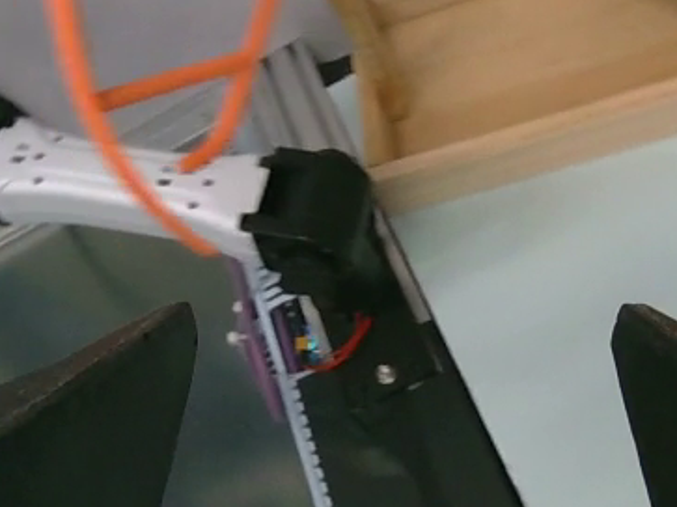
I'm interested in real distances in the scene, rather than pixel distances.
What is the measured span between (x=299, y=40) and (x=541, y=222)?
356 mm

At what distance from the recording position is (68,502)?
0.101 m

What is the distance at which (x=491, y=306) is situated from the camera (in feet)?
1.787

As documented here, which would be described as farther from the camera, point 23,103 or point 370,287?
point 23,103

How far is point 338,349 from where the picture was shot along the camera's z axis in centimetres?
56.9

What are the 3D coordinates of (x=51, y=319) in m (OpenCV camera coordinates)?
(-0.272, 0.063, 0.723)

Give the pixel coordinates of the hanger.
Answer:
[66,64]

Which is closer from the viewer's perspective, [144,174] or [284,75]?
[144,174]

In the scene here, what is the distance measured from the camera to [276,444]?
1.829 feet

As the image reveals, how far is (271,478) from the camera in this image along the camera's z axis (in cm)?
54.6

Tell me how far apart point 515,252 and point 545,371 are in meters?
0.101

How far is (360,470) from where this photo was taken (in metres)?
0.520

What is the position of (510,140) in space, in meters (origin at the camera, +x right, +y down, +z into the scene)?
(0.132, -0.087, 0.551)

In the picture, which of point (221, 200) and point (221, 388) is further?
point (221, 388)

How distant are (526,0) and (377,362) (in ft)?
1.227

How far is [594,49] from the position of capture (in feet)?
2.013

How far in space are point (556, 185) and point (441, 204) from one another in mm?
97

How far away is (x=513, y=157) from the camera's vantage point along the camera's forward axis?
1.852ft
